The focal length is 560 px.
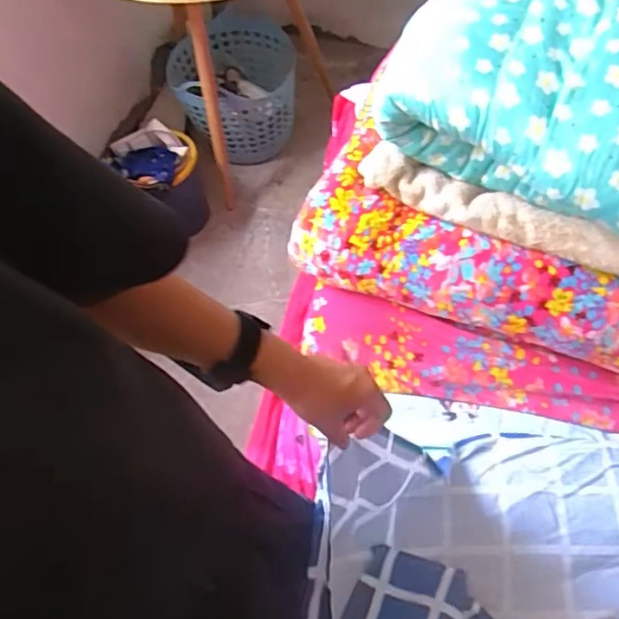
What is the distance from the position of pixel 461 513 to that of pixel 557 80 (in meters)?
0.583

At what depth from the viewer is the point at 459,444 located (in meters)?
0.842

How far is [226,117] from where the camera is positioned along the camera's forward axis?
1521 millimetres

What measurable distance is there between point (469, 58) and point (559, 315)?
0.376 metres

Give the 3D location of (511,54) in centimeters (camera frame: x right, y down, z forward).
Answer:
(24.2, -30.6, 61.7)

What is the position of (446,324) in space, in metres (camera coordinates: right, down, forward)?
(0.222, 0.021, 0.889)

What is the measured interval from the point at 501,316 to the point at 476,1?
437mm

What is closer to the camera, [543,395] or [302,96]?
[543,395]

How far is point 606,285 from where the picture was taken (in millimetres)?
739

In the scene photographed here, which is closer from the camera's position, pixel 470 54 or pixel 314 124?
pixel 470 54

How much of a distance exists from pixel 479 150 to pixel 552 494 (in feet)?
1.594

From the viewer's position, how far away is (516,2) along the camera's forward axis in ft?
2.126

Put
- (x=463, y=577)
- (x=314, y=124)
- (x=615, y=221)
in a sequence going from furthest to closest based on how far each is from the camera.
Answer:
(x=314, y=124), (x=463, y=577), (x=615, y=221)

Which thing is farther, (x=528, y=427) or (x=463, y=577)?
(x=528, y=427)

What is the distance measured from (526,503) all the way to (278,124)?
1220 mm

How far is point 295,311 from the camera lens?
41.58 inches

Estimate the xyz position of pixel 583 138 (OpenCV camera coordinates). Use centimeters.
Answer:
(30.3, -18.8, 57.1)

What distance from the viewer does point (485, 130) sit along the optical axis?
24.49 inches

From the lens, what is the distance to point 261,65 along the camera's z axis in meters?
1.696

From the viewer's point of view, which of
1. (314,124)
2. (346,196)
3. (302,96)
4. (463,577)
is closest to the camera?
(463,577)

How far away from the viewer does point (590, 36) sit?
60.0cm

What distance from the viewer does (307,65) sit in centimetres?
190.2

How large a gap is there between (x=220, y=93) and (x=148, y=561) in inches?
51.22
